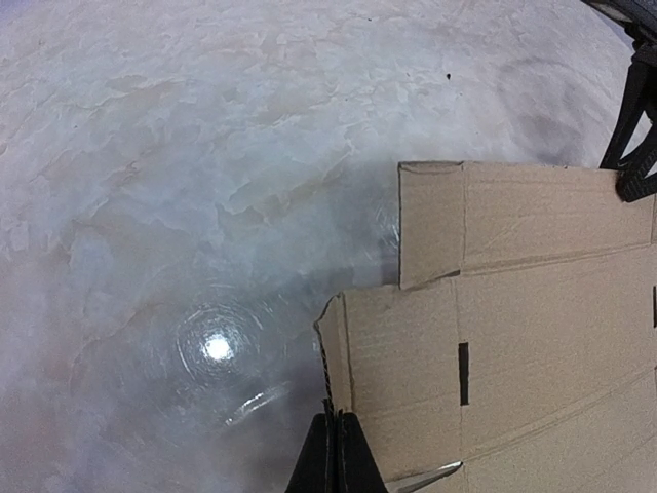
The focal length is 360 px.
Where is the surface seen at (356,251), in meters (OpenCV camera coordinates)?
(0.013, 0.002, 0.174)

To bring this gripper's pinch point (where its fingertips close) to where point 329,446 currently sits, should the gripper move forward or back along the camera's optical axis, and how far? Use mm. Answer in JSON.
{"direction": "back", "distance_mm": 18}

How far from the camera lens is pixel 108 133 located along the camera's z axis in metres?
0.175

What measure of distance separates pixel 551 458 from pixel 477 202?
5.69 inches

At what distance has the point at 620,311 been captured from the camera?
170 millimetres

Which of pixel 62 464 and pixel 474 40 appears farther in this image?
pixel 474 40

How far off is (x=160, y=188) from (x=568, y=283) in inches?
8.54

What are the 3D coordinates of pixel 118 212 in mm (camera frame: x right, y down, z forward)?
(-106, -18, 160)

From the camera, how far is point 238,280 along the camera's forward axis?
159 mm

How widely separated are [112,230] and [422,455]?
180 millimetres

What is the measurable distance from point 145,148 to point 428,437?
0.202 meters

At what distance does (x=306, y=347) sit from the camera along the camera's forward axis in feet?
0.505

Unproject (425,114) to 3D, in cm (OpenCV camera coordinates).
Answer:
(6.1, -8.4, 21.4)

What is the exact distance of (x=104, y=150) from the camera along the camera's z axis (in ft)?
0.559

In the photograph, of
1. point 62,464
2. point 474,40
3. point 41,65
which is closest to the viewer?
point 62,464

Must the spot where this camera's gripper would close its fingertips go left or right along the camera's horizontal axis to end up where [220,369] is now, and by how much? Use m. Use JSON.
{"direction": "left", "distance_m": 0.048}

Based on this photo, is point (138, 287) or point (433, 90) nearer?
point (138, 287)

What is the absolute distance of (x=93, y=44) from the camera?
0.197 meters

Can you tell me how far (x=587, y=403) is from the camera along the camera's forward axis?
15.8 cm

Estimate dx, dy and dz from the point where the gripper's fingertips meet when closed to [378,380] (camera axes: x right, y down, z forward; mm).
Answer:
(19, 4, 47)

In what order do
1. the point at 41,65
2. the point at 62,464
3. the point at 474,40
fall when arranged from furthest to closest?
the point at 474,40 → the point at 41,65 → the point at 62,464

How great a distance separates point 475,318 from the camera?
0.151m

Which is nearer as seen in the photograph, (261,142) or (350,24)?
(261,142)

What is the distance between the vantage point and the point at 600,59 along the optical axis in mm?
318

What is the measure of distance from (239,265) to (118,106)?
12.8 cm

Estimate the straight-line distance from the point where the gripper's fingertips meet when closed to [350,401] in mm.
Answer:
47

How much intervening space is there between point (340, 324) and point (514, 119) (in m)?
0.201
